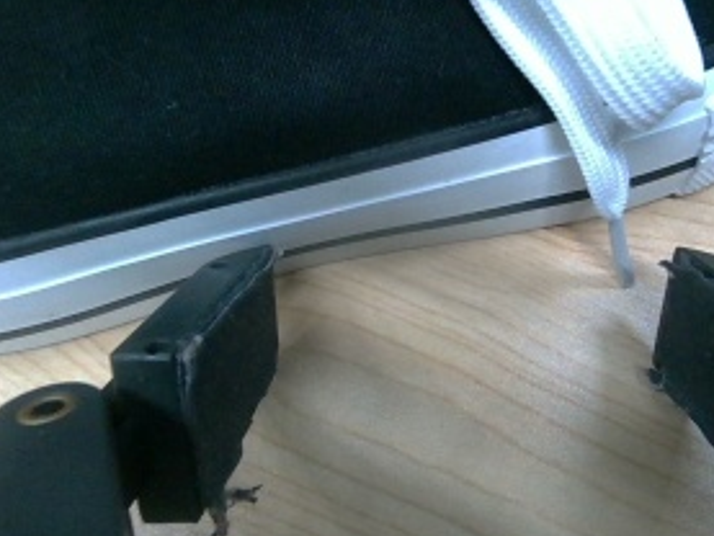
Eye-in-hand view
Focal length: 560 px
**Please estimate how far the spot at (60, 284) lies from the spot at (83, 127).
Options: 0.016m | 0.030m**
0.030m

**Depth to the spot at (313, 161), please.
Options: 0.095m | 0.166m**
0.095m

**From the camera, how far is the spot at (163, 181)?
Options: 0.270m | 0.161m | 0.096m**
0.096m

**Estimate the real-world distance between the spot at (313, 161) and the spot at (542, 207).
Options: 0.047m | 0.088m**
0.047m

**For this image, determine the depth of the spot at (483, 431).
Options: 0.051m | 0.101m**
0.101m

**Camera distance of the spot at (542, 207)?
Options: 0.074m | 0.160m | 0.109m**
0.109m

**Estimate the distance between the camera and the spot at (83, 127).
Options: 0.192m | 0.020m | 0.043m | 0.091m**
0.091m

